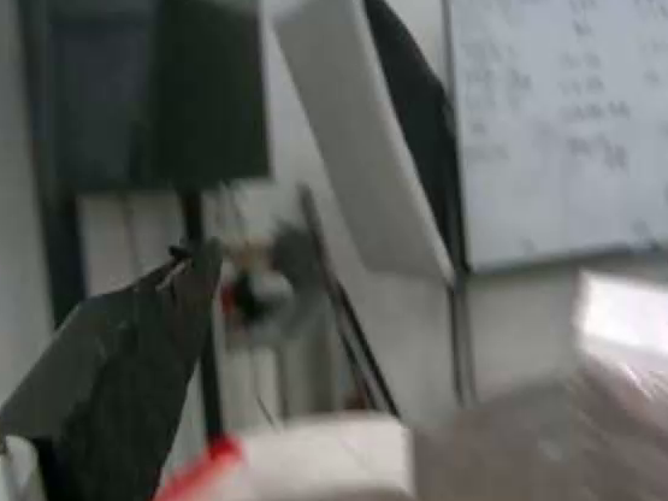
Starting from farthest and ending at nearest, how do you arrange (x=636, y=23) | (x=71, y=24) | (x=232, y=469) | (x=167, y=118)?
(x=636, y=23) > (x=167, y=118) > (x=71, y=24) > (x=232, y=469)

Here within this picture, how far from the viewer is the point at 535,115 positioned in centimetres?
250.6

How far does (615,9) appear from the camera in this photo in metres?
2.411

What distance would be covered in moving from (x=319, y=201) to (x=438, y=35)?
0.787m

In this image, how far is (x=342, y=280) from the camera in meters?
2.797

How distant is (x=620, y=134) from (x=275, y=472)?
2.546 metres

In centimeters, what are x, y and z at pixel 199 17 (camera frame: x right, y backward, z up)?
(-23.9, -108.7, 31.3)

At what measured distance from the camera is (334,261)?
9.052 feet

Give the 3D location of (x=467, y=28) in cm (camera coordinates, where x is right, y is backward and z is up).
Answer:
(57.5, -250.1, 71.9)

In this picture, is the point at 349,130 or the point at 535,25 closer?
the point at 349,130

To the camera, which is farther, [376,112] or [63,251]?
[376,112]

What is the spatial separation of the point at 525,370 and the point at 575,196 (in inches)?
25.93

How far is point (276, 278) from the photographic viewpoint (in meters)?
2.207

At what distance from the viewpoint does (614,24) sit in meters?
2.418

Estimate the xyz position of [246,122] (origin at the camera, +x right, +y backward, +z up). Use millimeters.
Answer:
(-189, -1307, 208)

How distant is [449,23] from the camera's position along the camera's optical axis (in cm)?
250.9

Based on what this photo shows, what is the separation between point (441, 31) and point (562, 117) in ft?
2.031

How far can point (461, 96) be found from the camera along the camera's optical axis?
2.530 meters

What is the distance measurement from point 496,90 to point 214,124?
169.4 cm

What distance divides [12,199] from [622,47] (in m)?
2.367

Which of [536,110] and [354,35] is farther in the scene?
[536,110]

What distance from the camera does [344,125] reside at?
1.676 m

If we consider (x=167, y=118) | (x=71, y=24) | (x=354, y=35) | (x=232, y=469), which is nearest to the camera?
(x=232, y=469)
